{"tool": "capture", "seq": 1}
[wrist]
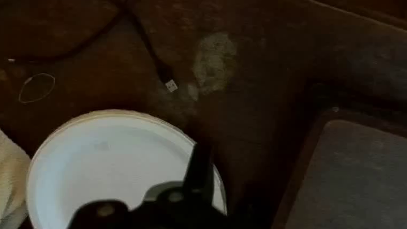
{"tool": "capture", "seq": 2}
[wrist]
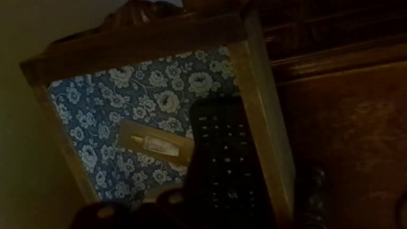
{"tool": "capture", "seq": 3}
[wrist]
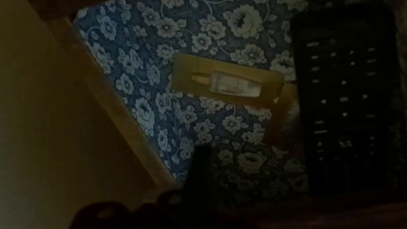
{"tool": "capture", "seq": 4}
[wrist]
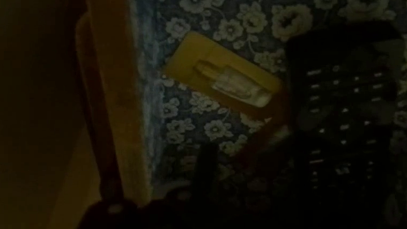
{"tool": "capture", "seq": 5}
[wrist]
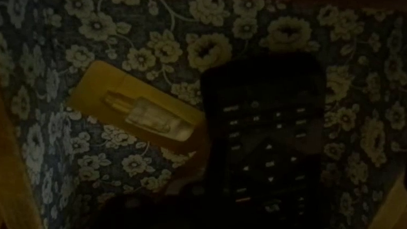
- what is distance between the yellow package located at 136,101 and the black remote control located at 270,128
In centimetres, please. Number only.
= 6.4
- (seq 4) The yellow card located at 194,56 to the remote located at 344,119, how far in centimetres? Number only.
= 8.4
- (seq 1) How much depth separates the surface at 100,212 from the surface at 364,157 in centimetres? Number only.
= 26.3
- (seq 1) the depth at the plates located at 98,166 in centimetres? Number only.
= 53.9
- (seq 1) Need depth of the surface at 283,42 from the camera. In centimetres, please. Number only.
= 46.7
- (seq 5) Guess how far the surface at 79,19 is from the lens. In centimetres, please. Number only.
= 16.5
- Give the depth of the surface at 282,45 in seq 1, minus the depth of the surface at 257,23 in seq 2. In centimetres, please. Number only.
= 17.5
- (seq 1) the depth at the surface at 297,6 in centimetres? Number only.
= 45.1
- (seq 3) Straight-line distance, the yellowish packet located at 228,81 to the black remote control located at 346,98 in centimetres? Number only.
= 7.7
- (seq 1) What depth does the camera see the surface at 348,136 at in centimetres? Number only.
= 36.6
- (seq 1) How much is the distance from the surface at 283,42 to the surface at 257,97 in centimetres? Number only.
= 7.6
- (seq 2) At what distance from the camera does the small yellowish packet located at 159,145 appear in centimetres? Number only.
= 37.6
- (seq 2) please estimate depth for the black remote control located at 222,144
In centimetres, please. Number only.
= 33.2
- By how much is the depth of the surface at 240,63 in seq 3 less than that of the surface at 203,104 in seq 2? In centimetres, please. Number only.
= 7.6
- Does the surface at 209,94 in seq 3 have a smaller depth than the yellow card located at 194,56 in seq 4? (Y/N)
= N
